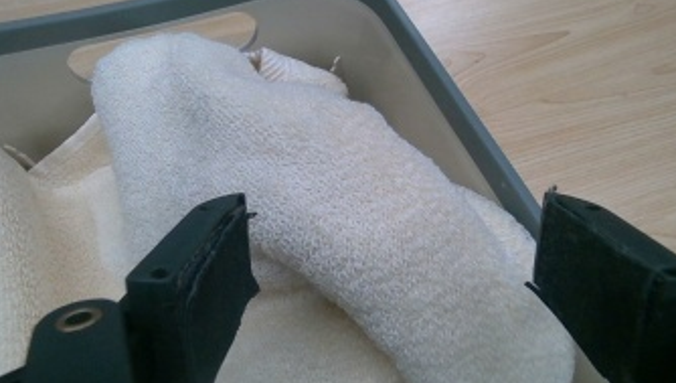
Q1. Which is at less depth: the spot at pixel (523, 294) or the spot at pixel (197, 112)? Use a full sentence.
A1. For the spot at pixel (523, 294) versus the spot at pixel (197, 112), closer to the camera is the spot at pixel (523, 294).

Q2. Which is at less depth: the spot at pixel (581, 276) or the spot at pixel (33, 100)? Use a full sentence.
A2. For the spot at pixel (581, 276) versus the spot at pixel (33, 100), closer to the camera is the spot at pixel (581, 276).

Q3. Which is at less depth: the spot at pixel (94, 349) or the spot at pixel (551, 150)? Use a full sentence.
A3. For the spot at pixel (94, 349) versus the spot at pixel (551, 150), closer to the camera is the spot at pixel (94, 349).

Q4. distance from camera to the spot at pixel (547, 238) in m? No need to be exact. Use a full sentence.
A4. The camera sees the spot at pixel (547, 238) at a depth of 0.09 meters.

